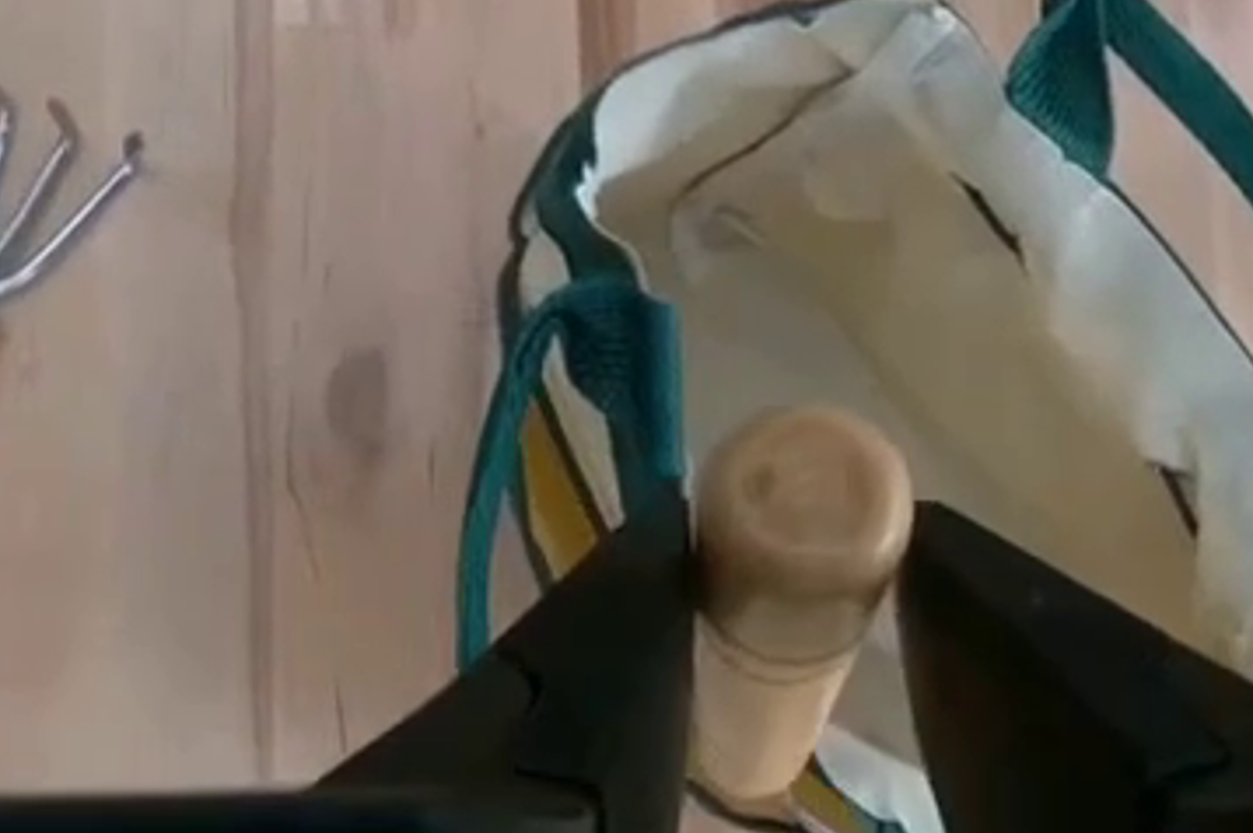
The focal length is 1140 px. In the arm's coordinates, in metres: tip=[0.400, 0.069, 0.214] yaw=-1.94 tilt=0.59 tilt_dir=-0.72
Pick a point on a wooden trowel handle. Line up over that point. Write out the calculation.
Wooden trowel handle: pixel (796, 530)
Going straight down, the gripper lands at: (814, 541)
Offset right in the image: about -0.009 m
Offset up in the image: about 0.000 m
Image right, in the arm's axes = (cos(yaw), sin(yaw)) = (cos(-1.94), sin(-1.94)) = (-0.361, -0.933)
Image up, in the arm's axes = (-sin(yaw), cos(yaw)) = (0.933, -0.361)
Move = offset right * image right + offset up * image up = -0.009 * (-0.361, -0.933) + 0.000 * (0.933, -0.361) = (0.003, 0.008) m
New position = tip + move = (0.400, 0.069) + (0.003, 0.008) = (0.403, 0.077) m
Distance to move = sqrt(0.003^2 + 0.008^2) = 0.009 m
Lined up before moving (within 0.02 m)? 0.009 < 0.02, so yes
